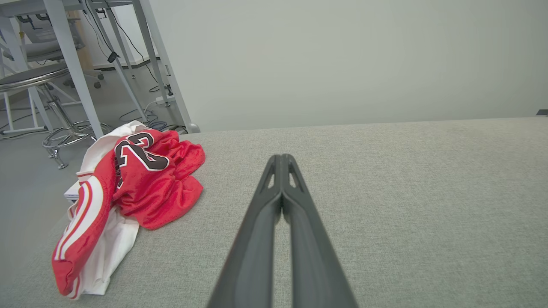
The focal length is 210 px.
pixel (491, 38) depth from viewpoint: 0.500 meters.
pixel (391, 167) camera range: 0.326 meters.
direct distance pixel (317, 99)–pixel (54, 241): 0.662 meters.
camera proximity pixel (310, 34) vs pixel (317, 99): Pixel (310, 34).
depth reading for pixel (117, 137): 0.327 meters.
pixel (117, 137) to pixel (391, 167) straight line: 0.437 meters.
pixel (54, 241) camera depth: 0.286 meters.
